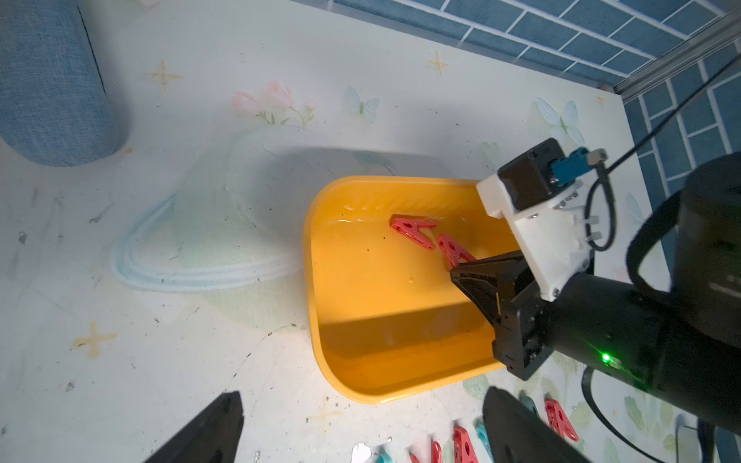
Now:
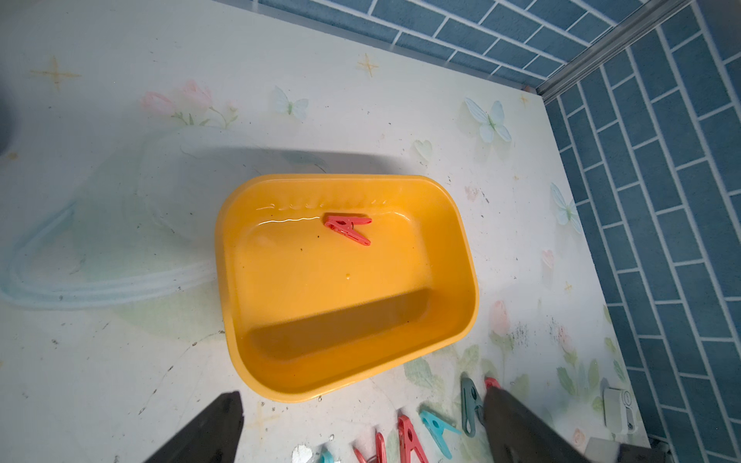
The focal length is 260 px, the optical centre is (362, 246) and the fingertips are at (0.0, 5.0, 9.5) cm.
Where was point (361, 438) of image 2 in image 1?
[417, 445]
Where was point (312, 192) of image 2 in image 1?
[385, 194]
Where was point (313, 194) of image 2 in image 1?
[386, 196]
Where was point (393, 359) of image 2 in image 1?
[457, 373]
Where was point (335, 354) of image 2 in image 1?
[397, 358]
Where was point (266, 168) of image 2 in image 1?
[338, 167]
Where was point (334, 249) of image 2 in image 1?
[400, 251]
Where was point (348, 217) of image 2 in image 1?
[414, 219]
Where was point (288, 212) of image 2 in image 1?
[357, 212]
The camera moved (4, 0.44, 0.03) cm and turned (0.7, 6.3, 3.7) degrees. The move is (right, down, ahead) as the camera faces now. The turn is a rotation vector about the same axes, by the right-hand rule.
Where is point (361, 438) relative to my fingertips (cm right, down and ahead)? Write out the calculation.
Match in image 1: (417, 445)
Lens distortion: small
Corrected for the turn = (417, 445) rotated by (-0.7, -6.3, -3.7) degrees = (401, 443)
Shift in x = 401 - 361 = 40 px
Pixels from centre = 401 - 362 = 39 px
Depth = (focal length × move right - pixels from centre × move ahead) / shift = (260 × 4 - 39 × 0.03) / 40 = (1040 - 1.17) / 40 = 1038.83 / 40 = 26.0 cm
Right of the camera ≈ -0.1 cm
Down from the camera ≈ 18.0 cm
From the fingertips = (right, down, depth) - fingertips = (-0.1, 18.0, 26.0) - (0.0, 5.0, 9.5) = (-0.1, 13.0, 16.5) cm
Between the fingers? no
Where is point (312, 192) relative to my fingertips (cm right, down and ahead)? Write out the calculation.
Match in image 1: (385, 194)
Lens distortion: small
Corrected for the turn = (385, 194) rotated by (-0.7, -6.3, -3.7) degrees = (353, 197)
Shift in x = 353 - 312 = 41 px
Pixels from centre = 353 - 362 = -9 px
Depth = (focal length × move right - pixels from centre × move ahead) / shift = (260 × 4 - (-9) × 0.03) / 41 = (1040 - (-0.27)) / 41 = 1040.27 / 41 = 25.4 cm
Right of the camera ≈ -4.9 cm
Down from the camera ≈ -4.9 cm
From the fingertips = (right, down, depth) - fingertips = (-4.9, -4.9, 25.4) - (0.0, 5.0, 9.5) = (-4.9, -9.9, 15.9) cm
Between the fingers? no
